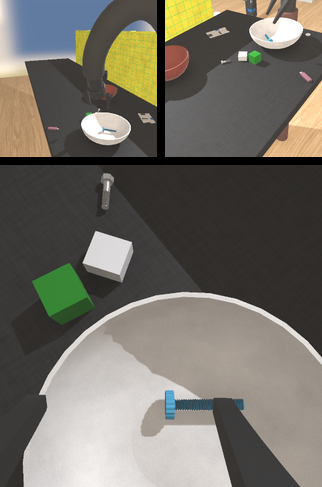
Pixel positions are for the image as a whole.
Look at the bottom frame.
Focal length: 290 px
[request] Straight-line distance, the block @ (108, 256) to the bowl @ (197, 361)? Give it in inches.
[reply] Estimated: 4.0 inches.
[request] What distance separates the bolt @ (191, 404) from the camera? Give it in inches.
[reply] 7.8 inches, roughly.
[request] Guess how far the bowl @ (197, 361) is from the lens. Give it in inches.
[reply] The bowl @ (197, 361) sits about 8.4 inches away.
[request] Measure the straight-line distance from the bolt @ (191, 404) to the cube @ (63, 294). Give it in inches.
[reply] Approximately 4.5 inches.
[request] Tell me the distance from the camera to the cube @ (63, 294). Give it in inches.
[reply] Looks like 7.9 inches.
[request] What's the depth to the spot at (314, 357)? Give it in inches.
[reply] Somewhere near 6.7 inches.
[request] What depth would a depth sensor at the camera report for the block @ (108, 256)? Give it in inches.
[reply] Roughly 8.6 inches from the viewpoint.
